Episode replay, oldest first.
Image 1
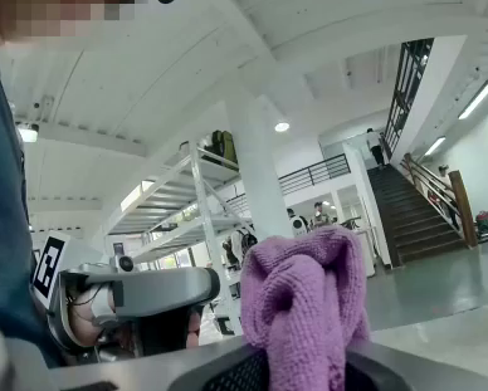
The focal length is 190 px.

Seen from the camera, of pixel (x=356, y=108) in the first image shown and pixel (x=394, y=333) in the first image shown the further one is pixel (x=356, y=108) in the first image shown.
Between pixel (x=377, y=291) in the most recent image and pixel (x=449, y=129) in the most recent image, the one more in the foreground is pixel (x=377, y=291) in the most recent image.
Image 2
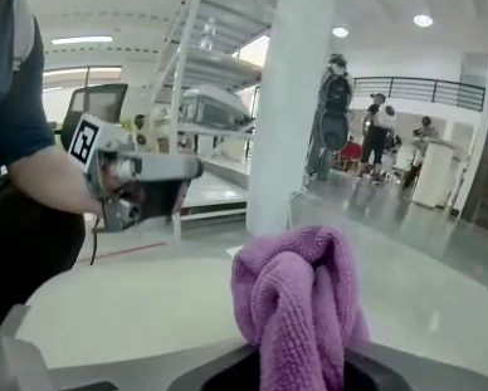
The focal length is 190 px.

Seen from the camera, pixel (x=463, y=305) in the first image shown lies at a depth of 2.1 feet.
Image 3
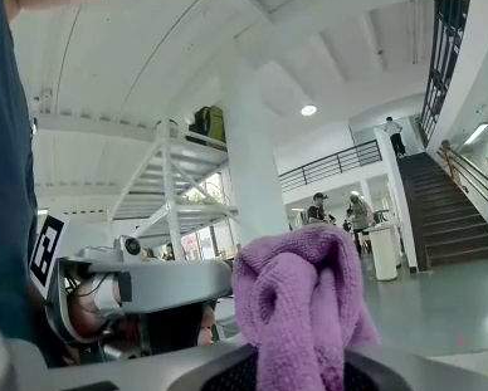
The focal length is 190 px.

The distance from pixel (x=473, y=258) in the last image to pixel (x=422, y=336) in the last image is 6.6 feet.
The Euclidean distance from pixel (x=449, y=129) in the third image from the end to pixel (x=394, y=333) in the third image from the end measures 16.7 feet.
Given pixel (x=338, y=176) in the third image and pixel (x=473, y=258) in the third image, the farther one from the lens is pixel (x=338, y=176) in the third image.
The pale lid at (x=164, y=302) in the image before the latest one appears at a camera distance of 2.1 feet.
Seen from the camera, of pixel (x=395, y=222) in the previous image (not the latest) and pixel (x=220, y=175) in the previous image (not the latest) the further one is pixel (x=220, y=175) in the previous image (not the latest).
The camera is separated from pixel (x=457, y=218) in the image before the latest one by 4.0 feet.
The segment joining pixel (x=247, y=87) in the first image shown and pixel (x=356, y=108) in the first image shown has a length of 21.7 feet.
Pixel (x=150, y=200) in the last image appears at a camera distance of 6.7 feet.
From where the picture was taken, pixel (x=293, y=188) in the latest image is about 25.3 feet away.
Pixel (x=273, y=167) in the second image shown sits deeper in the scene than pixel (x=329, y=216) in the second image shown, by 0.7 feet.
